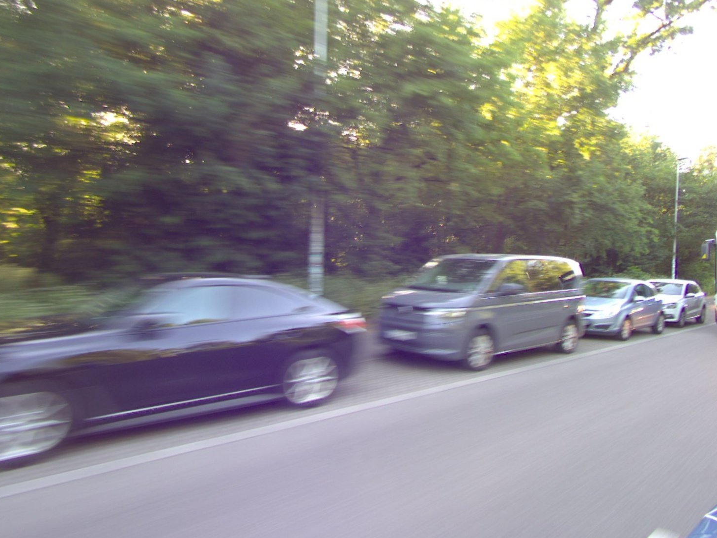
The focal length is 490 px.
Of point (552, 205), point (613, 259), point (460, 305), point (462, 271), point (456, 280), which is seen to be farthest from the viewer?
point (613, 259)

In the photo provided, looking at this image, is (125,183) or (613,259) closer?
(125,183)

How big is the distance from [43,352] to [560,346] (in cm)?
900

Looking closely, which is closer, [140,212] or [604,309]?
[140,212]

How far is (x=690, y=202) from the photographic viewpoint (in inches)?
1346

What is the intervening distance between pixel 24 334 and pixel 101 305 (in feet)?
5.04

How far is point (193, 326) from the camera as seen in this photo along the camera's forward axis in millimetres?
4551

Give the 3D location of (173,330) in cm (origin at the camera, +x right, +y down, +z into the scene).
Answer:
(-172, 55, 443)

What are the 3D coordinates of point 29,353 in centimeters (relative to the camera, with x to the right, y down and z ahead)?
(-254, 62, 360)

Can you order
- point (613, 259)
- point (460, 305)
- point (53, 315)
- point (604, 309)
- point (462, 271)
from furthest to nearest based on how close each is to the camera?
point (613, 259)
point (604, 309)
point (462, 271)
point (460, 305)
point (53, 315)

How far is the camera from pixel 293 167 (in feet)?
31.8

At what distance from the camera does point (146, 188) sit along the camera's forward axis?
8.87 m

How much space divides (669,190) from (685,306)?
2031 cm

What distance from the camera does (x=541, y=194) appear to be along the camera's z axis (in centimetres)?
1999

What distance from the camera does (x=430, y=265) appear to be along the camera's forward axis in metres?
9.50

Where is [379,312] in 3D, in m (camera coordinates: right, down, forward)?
(0.36, 0.73, 8.60)

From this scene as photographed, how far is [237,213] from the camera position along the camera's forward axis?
32.0 feet

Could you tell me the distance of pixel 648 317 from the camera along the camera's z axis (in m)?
13.3

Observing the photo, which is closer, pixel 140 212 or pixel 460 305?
pixel 460 305

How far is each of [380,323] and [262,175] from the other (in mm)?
3692

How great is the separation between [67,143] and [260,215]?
419 centimetres

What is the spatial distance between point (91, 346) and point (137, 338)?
1.23ft

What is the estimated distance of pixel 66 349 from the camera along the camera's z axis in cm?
373
